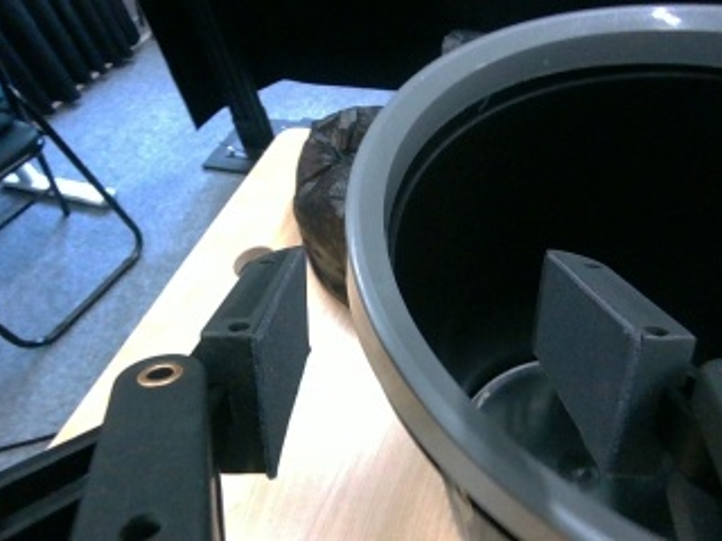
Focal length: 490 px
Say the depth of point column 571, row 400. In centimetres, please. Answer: Its depth is about 9.0 cm.
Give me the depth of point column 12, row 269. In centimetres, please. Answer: Roughly 153.5 cm from the viewpoint.
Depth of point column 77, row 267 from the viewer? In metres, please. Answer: Around 1.492 m.
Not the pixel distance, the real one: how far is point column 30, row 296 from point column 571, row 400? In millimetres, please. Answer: Estimated: 1683 mm.
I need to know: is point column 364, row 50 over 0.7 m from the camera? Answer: yes
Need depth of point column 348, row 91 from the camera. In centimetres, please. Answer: About 186.4 cm from the camera.
